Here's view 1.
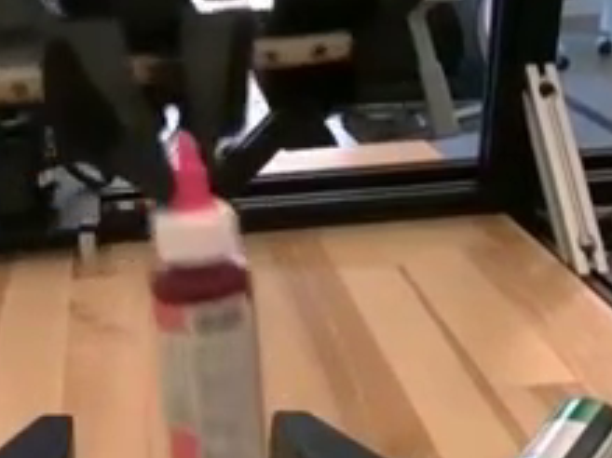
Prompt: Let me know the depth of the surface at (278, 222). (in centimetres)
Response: 69 cm

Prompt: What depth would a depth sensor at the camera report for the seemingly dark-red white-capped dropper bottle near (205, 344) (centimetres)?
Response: 29 cm

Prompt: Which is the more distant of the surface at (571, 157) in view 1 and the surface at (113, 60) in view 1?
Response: The surface at (571, 157) in view 1

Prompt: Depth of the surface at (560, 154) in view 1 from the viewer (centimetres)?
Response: 66 cm

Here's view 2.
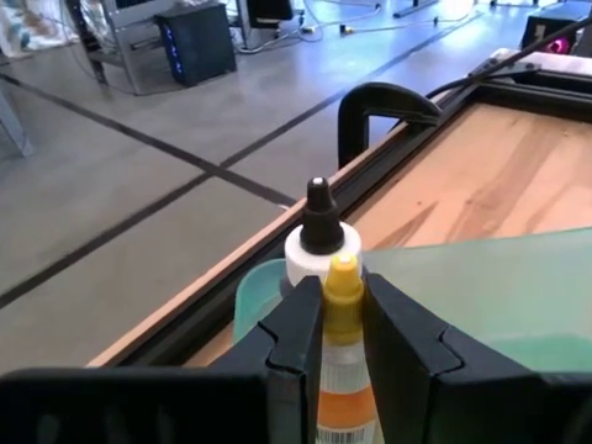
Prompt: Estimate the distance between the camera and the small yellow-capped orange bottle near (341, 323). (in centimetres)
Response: 10 cm

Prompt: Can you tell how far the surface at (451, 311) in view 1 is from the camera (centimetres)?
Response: 57 cm

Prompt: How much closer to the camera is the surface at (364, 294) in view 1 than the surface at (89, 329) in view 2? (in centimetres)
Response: 71 cm

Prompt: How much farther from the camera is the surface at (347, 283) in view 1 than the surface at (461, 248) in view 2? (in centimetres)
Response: 42 cm

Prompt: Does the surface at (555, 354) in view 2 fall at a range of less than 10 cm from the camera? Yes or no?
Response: No

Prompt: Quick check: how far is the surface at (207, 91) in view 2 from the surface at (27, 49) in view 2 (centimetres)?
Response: 224 cm

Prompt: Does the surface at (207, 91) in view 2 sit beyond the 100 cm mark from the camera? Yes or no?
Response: Yes

